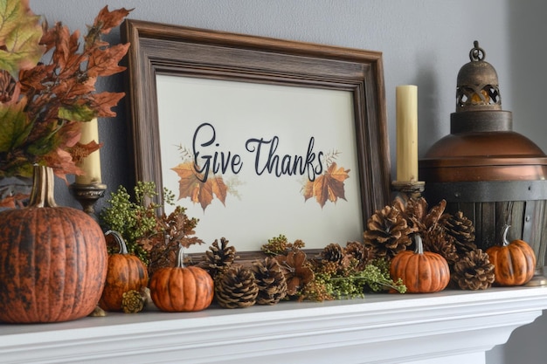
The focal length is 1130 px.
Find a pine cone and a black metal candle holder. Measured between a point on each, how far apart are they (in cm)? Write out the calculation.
Pine cone: at (387, 233), depth ≈ 164.8 cm
Black metal candle holder: at (88, 195), depth ≈ 148.8 cm
Difference across the image ≈ 41.5 cm
Depth difference = 164.8 − 148.8 = 16.0 cm
Straight-line distance = √(difference across the image² + depth difference²) = √(41.5² + 16.0²) = 44.5 cm
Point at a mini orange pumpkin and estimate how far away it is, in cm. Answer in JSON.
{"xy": [121, 276], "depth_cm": 144.3}
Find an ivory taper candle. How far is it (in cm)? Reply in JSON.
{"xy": [406, 133], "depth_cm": 176.5}
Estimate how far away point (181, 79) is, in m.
1.61
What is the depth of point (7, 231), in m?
1.32
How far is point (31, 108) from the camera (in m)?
1.39
